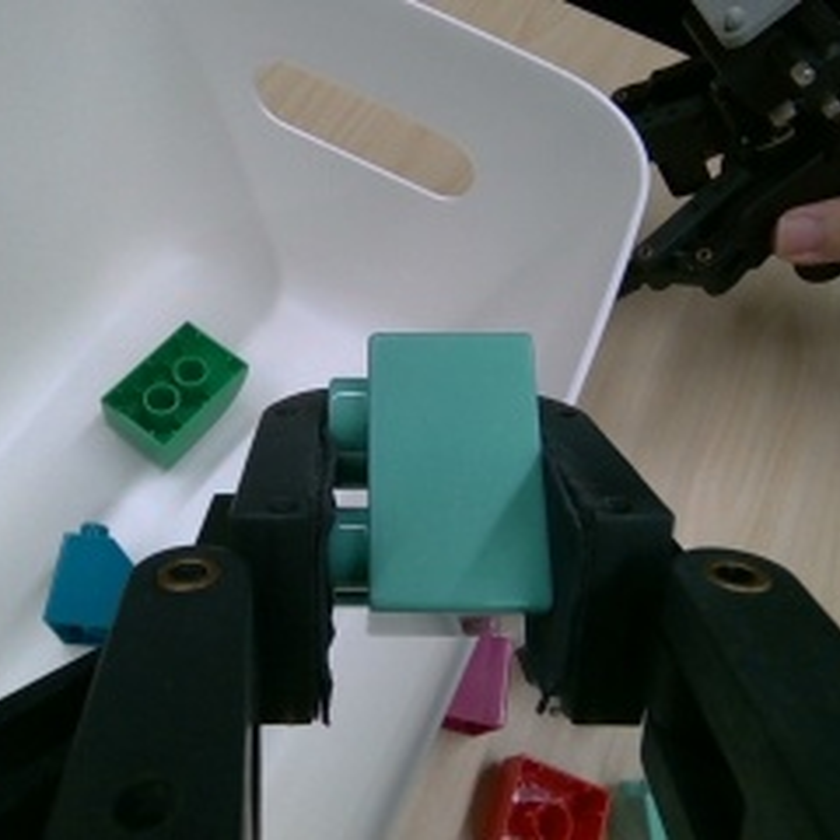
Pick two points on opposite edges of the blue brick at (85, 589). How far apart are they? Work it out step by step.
Real size: about 4.0 cm
Opposite edges: (67, 643), (105, 530)
Size in pixels = sqrt((105 - 67)^2 + (643 - 530)^2) = 119 px
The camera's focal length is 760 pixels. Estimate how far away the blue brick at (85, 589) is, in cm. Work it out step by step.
Depth = focal length * real size / size in pixels = 760 * 4.0 / 119 = 25.5 cm
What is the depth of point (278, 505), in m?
0.079
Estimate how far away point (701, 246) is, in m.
0.275
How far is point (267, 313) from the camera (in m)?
0.333
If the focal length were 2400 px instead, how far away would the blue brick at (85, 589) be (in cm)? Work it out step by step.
Depth = focal length * real size / size in pixels = 2400 * 4.0 / 119 = 80.7 cm
